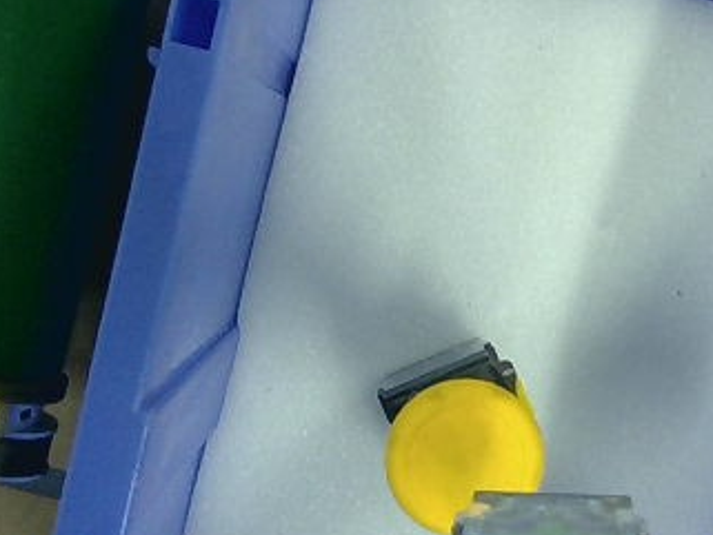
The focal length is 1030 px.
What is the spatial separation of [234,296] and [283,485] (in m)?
0.063

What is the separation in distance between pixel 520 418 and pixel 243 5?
0.126 m

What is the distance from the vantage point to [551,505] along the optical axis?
18.0cm

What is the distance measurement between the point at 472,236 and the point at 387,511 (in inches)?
3.57

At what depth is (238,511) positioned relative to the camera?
328 mm

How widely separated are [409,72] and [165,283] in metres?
0.128

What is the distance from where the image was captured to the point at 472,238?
0.317 m

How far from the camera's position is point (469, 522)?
0.175m

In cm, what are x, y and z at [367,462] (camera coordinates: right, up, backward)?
(0.4, -6.1, -32.5)

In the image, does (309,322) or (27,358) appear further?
(309,322)

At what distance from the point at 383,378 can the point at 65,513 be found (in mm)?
124

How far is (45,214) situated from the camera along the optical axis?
284 millimetres

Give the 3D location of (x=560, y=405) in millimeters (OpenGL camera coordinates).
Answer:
(65, -44, -321)

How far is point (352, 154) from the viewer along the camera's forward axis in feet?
1.034

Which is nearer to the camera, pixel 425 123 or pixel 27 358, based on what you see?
pixel 27 358

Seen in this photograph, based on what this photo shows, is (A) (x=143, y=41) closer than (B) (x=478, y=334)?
Yes

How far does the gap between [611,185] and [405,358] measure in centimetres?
8.4

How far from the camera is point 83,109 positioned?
0.281 metres

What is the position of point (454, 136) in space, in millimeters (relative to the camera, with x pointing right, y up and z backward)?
(30, 40, -313)

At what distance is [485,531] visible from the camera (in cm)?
17.0

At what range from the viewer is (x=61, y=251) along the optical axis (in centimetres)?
28.7
